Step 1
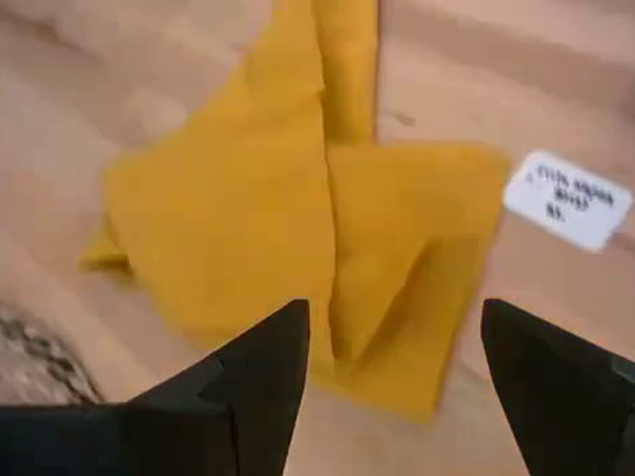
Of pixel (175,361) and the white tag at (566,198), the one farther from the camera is pixel (175,361).
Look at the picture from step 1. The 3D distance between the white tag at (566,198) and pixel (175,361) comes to 21 cm.
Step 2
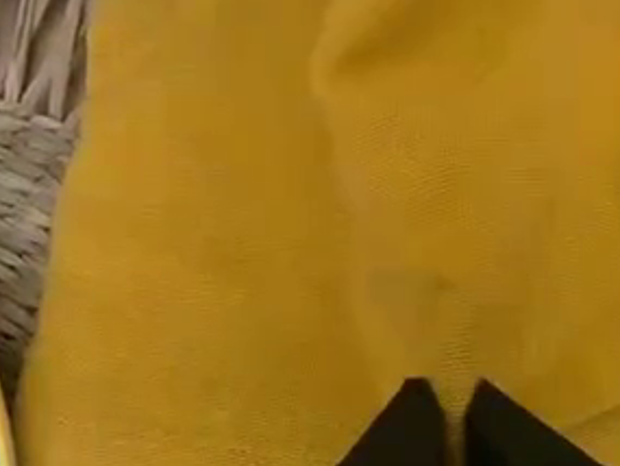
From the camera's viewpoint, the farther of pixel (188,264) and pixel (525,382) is pixel (188,264).
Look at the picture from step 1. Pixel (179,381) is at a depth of 7 cm.
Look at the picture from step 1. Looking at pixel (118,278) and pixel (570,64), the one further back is pixel (118,278).
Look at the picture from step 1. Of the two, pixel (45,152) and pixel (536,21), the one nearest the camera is pixel (536,21).
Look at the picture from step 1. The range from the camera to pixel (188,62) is 31 cm.
